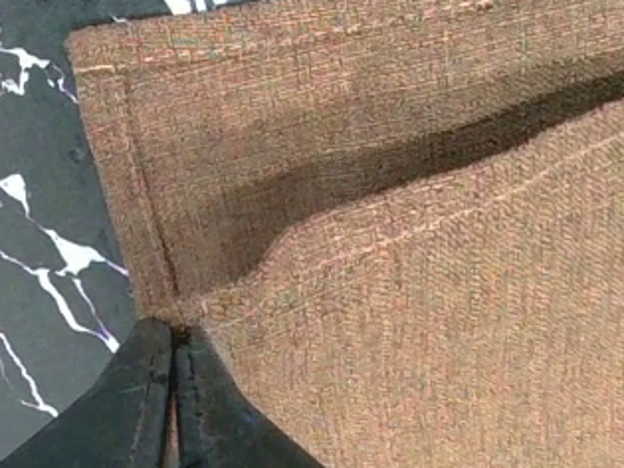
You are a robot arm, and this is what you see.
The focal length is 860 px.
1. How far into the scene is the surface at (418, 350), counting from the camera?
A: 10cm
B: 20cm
B
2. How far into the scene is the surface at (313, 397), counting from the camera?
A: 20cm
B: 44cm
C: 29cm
A
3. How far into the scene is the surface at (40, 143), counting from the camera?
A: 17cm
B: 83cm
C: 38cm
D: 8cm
A
